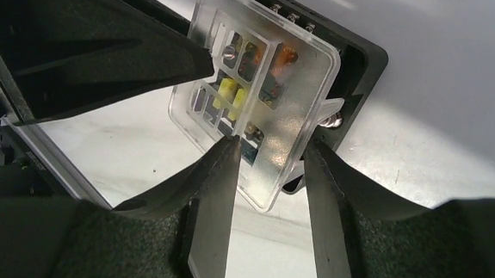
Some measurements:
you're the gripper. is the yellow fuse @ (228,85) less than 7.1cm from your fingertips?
yes
